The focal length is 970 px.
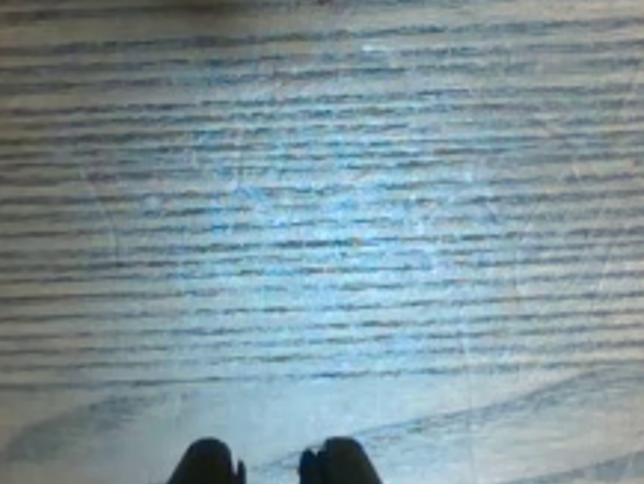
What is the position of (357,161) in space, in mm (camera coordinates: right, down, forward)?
(5, -11, 131)

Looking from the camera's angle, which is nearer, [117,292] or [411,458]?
[117,292]

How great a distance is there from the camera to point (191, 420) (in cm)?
15.6

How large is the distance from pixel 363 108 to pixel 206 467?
0.186ft

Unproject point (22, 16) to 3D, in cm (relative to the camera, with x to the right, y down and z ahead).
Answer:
(-3.8, -2.8, 11.7)

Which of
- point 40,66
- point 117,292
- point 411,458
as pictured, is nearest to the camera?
point 40,66

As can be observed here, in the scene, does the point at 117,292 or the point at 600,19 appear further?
the point at 117,292

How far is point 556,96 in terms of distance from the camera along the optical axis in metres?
0.13

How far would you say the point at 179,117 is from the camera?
0.412 ft

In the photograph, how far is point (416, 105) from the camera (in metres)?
0.13

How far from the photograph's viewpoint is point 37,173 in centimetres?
13.0

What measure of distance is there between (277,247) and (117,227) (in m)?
0.02

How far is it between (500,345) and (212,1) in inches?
2.72

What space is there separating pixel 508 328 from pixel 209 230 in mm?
48

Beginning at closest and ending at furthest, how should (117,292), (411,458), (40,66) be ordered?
1. (40,66)
2. (117,292)
3. (411,458)

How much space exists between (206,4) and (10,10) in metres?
0.03

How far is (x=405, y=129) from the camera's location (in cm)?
12.8

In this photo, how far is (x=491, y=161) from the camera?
5.18 inches

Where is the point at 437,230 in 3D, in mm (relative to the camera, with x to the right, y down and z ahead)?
(16, -2, 138)

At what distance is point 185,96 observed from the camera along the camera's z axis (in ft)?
0.41

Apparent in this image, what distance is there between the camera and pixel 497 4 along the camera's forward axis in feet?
0.39

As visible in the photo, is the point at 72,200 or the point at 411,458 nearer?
the point at 72,200

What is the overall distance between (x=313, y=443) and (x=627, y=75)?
2.99 inches
